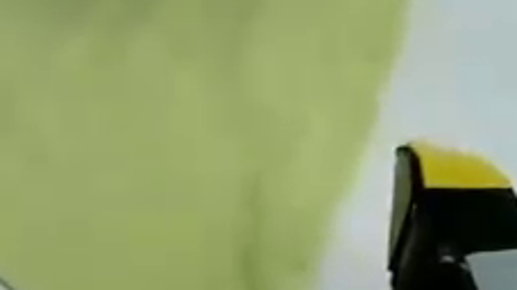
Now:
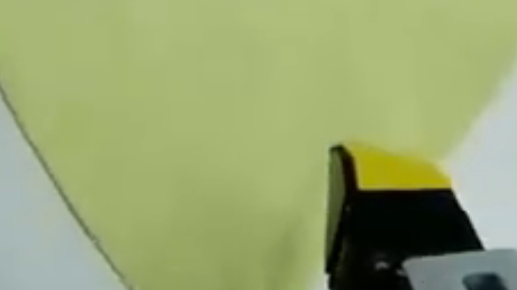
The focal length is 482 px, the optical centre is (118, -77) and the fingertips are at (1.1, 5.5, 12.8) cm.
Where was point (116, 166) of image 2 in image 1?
[63, 258]
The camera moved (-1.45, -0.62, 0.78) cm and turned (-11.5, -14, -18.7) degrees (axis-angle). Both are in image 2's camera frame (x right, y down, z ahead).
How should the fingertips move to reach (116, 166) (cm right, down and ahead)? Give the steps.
Same point in image 1: (63, 258)
Lens distortion: too large to triangulate
Depth ≈ 15.8 cm
Right of the camera ≈ -0.1 cm
Down from the camera ≈ 8.7 cm
From the fingertips = (right, down, depth) - fingertips = (-0.1, 8.7, 15.8) - (1.1, 5.5, 12.8) = (-1.2, 3.2, 3.0) cm
Between the fingers? no
